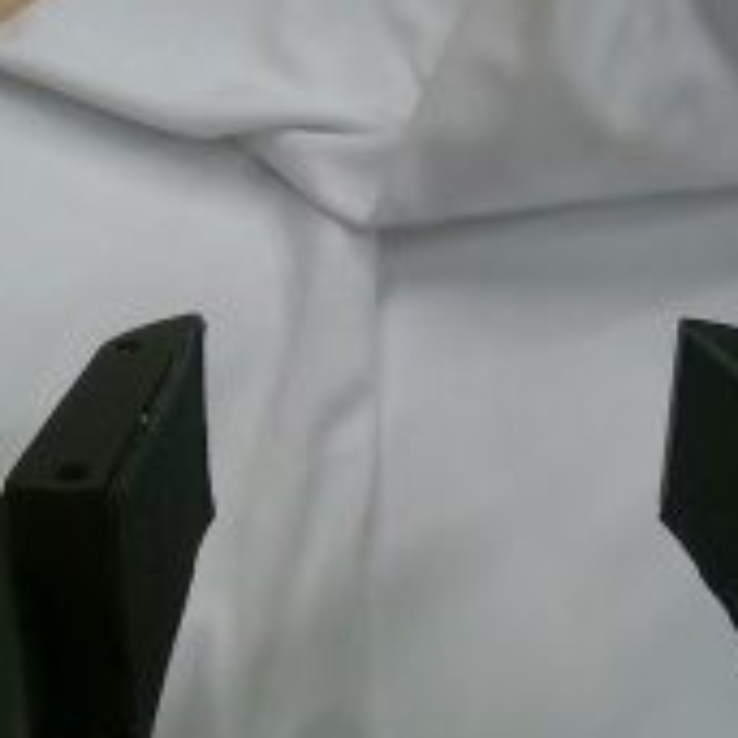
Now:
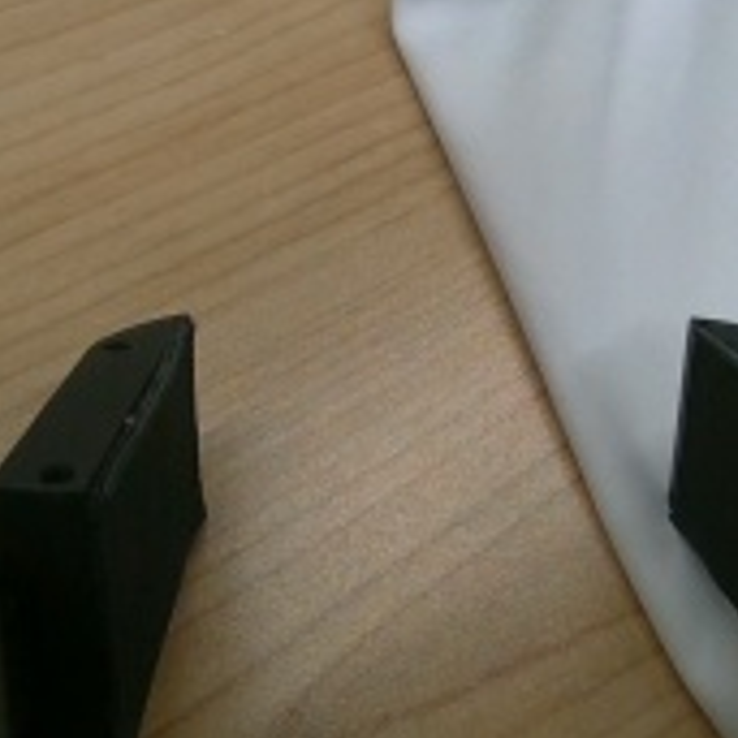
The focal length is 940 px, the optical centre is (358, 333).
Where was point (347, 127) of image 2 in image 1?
hidden
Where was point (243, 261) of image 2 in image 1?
out of view
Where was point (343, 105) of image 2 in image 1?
hidden
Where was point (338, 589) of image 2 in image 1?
out of view
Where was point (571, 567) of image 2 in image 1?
out of view
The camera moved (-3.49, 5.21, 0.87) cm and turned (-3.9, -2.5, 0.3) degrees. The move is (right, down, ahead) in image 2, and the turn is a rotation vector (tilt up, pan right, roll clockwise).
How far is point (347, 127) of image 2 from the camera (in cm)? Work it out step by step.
In image 1: hidden, so can't triangulate
Estimated depth ~ 14.0 cm
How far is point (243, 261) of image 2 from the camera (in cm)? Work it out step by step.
In image 1: out of view, so can't triangulate
Estimated depth ~ 12.7 cm
